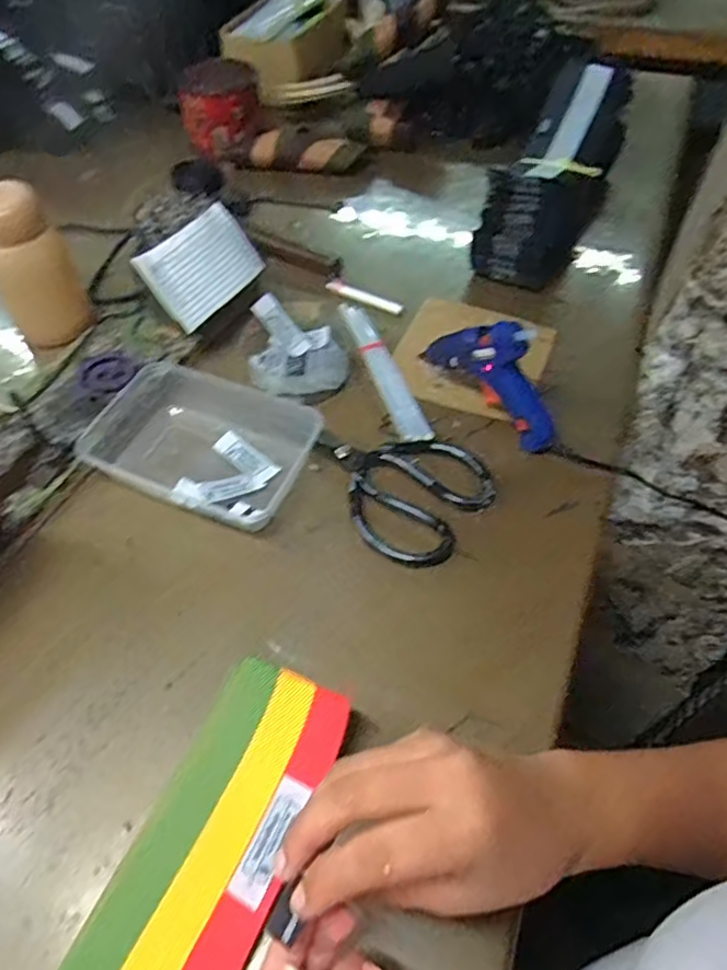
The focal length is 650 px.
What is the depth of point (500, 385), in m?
0.52
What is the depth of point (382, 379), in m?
0.58
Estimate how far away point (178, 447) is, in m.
0.51
